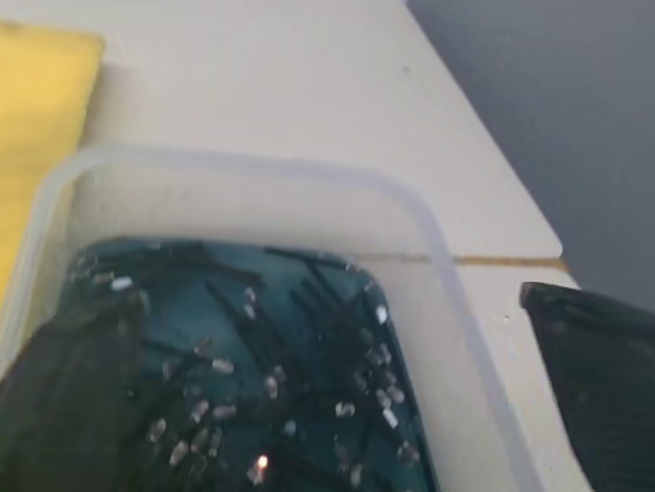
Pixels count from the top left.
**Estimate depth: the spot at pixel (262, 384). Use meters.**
0.204 m.

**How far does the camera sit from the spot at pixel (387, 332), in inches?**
9.6 in.

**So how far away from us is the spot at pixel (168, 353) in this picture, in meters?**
0.197 m.

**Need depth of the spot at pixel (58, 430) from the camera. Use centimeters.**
6.4 cm.

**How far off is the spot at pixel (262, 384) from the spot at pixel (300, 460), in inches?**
1.2 in.

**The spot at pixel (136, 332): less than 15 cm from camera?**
Yep.

